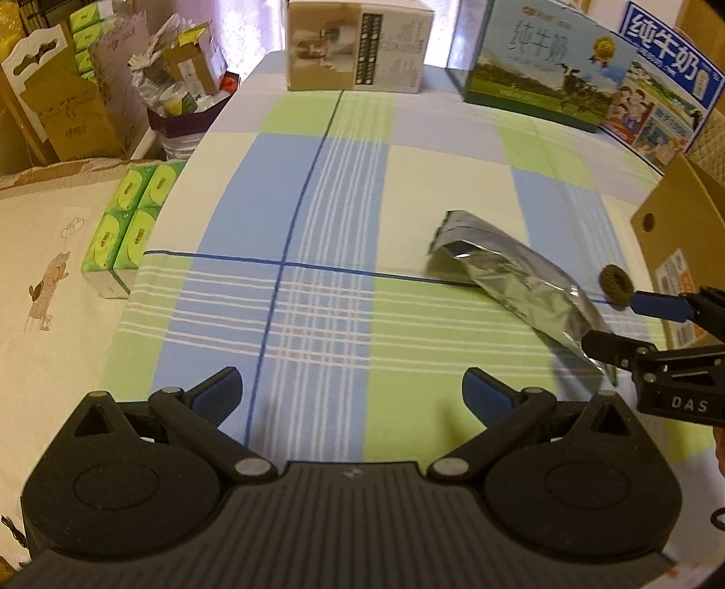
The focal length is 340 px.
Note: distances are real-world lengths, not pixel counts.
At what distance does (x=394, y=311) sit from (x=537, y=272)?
0.348 feet

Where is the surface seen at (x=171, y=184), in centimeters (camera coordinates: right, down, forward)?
(-33.6, -19.6, 54.0)

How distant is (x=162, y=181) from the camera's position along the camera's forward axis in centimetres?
54.4

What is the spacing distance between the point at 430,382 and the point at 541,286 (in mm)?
100

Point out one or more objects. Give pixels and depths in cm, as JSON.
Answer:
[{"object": "worktop", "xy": [317, 204], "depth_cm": 29.1}]

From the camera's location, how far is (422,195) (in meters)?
0.309

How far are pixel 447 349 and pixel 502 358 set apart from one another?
4.4 cm

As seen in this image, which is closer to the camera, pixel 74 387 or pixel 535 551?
pixel 535 551

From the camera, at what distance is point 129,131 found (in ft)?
2.505

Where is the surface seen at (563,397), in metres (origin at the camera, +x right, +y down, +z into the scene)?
(0.161, 0.082, 0.215)

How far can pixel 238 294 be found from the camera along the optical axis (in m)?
0.240

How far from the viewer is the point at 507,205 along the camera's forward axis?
1.032 feet

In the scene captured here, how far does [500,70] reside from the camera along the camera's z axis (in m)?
0.367

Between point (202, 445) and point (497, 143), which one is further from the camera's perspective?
point (497, 143)

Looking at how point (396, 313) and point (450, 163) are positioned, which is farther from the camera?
point (450, 163)

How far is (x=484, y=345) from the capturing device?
9.23 inches

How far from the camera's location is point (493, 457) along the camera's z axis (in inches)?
2.50

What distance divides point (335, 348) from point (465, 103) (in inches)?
15.92
